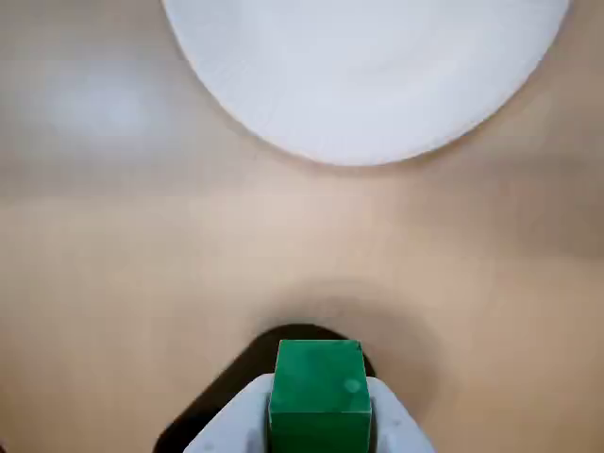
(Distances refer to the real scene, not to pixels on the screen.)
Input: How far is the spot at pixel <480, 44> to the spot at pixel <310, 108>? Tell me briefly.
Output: roughly 8.2 centimetres
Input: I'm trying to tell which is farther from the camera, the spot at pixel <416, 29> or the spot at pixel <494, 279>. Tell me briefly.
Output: My answer is the spot at pixel <494, 279>.
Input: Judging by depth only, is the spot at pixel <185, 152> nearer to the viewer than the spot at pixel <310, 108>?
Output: no
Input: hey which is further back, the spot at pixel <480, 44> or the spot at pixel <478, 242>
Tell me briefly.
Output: It would be the spot at pixel <478, 242>.
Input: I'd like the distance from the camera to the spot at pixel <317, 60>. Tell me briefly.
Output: Depth: 16.6 centimetres.
